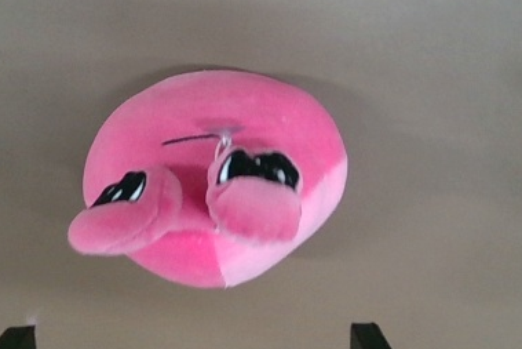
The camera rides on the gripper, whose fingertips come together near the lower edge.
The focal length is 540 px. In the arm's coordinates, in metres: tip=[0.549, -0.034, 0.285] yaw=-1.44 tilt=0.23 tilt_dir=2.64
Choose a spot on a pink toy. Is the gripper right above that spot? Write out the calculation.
Pink toy: at (215, 171)
Where the gripper would land: (232, 201)
Gap right in the image ≈ -0.011 m
Gap up in the image ≈ 0.009 m
Image right, in the arm's axes = (cos(yaw), sin(yaw)) = (cos(-1.44), sin(-1.44)) = (0.130, -0.991)
Image up, in the arm's axes = (-sin(yaw), cos(yaw)) = (0.991, 0.130)
Move = gap right · image right + gap up · image up = -0.011 · (0.130, -0.991) + 0.009 · (0.991, 0.130) = (0.007, 0.012) m
Goal = tip + move = (0.549, -0.034) + (0.007, 0.012) = (0.556, -0.022) m
Length of the move = √(0.007² + 0.012²) = 0.014 m
Lined up (within 0.02 m)? 0.014 < 0.02, so yes
